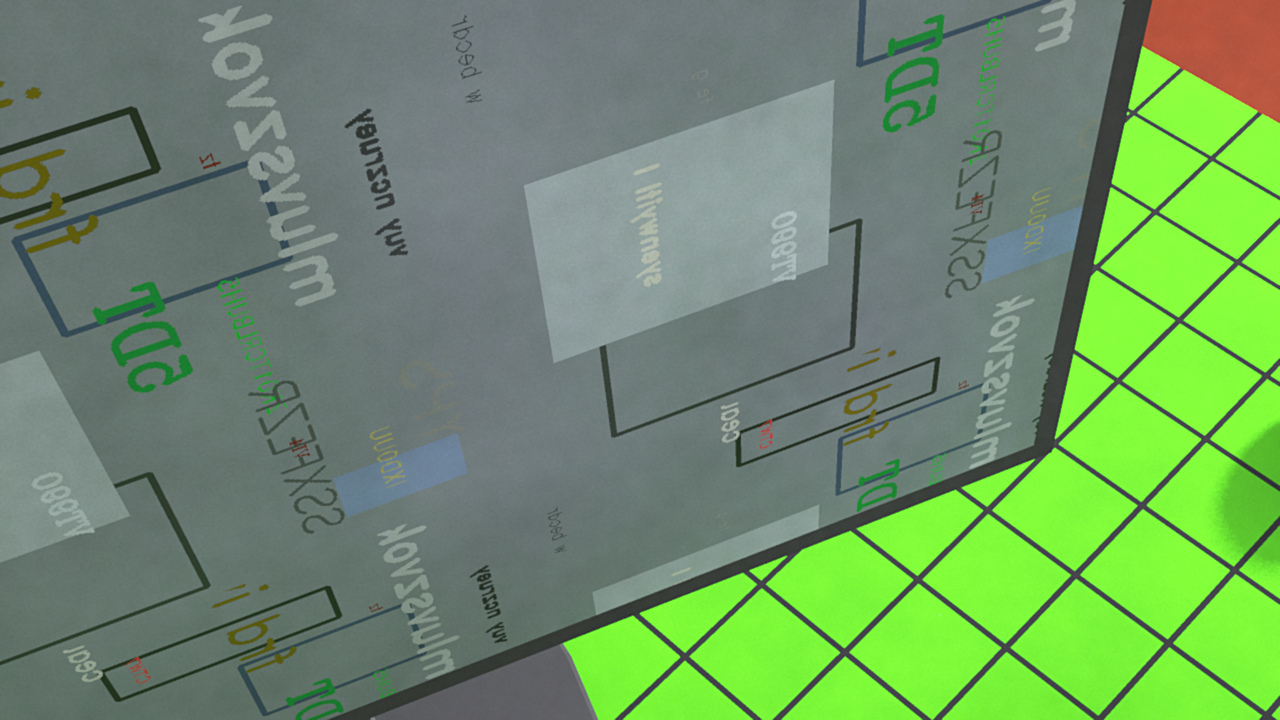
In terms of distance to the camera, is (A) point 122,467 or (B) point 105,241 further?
(A) point 122,467

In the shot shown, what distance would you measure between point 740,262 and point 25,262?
187 mm

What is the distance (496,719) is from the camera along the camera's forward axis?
0.74 metres

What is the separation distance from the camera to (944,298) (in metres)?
0.54

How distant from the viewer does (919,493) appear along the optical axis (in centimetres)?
62.8

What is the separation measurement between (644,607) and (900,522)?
0.701 feet

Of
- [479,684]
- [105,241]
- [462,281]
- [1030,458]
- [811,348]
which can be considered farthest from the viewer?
[479,684]

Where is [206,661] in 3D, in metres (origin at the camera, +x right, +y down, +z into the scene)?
(-0.128, 0.089, 0.533)

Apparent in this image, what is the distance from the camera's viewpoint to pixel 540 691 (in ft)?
2.45

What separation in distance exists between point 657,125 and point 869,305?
0.12 m

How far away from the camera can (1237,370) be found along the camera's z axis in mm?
831

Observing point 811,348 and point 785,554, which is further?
point 785,554

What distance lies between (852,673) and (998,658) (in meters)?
0.06

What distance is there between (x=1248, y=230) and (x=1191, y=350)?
0.08 m

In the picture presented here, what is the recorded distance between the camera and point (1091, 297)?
86.1 cm

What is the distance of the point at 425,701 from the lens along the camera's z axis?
0.75 m

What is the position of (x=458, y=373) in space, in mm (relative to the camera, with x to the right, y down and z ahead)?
(-48, 4, 476)

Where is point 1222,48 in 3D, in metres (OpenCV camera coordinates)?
(0.706, -0.377, 2.194)

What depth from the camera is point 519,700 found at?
0.74 m

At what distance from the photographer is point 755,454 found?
1.853 ft

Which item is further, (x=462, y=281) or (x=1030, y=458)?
(x=1030, y=458)

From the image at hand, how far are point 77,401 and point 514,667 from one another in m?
0.36

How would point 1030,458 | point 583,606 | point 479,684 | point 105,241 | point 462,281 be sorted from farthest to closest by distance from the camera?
point 479,684, point 1030,458, point 583,606, point 462,281, point 105,241
